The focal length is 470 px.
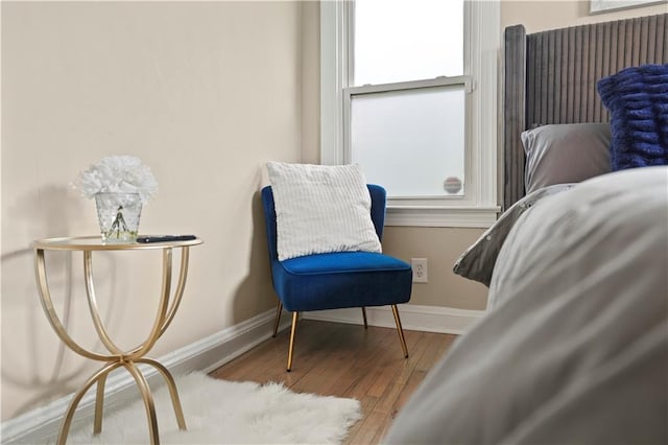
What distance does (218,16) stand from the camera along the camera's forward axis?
2053mm

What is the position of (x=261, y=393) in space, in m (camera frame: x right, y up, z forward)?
(-0.26, -0.61, 1.67)

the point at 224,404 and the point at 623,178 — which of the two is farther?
the point at 224,404

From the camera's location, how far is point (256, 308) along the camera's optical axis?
234 centimetres

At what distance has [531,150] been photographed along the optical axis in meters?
2.01

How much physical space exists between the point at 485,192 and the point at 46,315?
77.5 inches

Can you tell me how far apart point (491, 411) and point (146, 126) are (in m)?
1.55

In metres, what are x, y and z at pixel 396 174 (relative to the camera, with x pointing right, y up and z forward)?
(0.35, 0.27, 2.65)

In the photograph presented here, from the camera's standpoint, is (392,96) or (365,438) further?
(392,96)

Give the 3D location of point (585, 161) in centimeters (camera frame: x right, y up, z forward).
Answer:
(97, 24, 180)

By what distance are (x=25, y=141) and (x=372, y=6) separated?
203 centimetres

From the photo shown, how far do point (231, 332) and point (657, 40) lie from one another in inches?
87.6

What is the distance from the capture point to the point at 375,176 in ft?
8.84

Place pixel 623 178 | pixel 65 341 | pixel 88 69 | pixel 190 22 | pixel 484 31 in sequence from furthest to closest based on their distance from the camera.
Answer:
1. pixel 484 31
2. pixel 190 22
3. pixel 88 69
4. pixel 65 341
5. pixel 623 178

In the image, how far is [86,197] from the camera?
137 centimetres

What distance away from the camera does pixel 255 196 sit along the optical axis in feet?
7.64

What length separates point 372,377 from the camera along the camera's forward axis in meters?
1.87

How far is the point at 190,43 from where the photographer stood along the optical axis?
189 centimetres

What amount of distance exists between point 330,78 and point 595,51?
1339 millimetres

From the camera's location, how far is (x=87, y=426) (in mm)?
1420

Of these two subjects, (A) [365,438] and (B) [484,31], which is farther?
(B) [484,31]

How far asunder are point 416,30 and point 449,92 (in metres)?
0.41

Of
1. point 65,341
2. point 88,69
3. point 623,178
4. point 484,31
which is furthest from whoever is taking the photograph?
point 484,31
